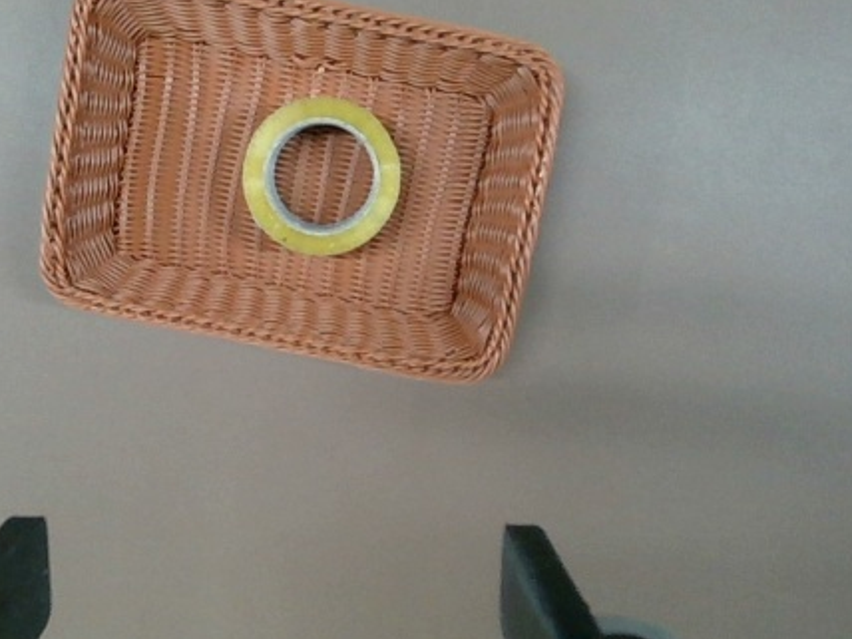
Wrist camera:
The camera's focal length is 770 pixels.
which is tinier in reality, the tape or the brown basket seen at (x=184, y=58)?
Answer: tape
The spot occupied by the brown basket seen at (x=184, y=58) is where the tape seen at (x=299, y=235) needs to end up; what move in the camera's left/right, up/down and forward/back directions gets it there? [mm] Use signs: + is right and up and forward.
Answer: -89, +137, +32
